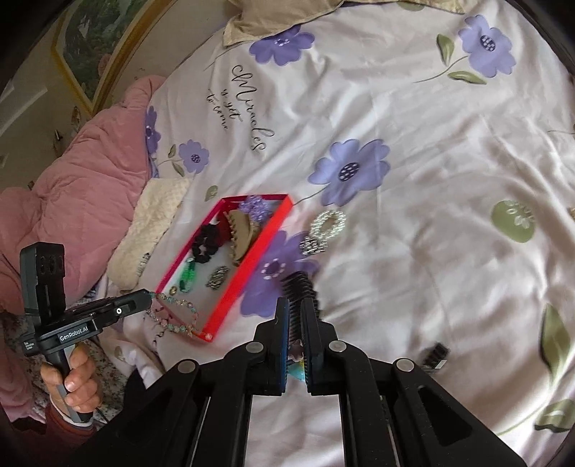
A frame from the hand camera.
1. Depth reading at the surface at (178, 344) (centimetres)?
27.9 centimetres
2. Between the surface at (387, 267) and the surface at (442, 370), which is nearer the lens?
the surface at (442, 370)
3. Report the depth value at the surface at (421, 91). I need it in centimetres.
32.1 centimetres
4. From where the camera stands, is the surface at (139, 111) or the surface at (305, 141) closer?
the surface at (305, 141)
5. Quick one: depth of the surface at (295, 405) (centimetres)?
17.0 centimetres
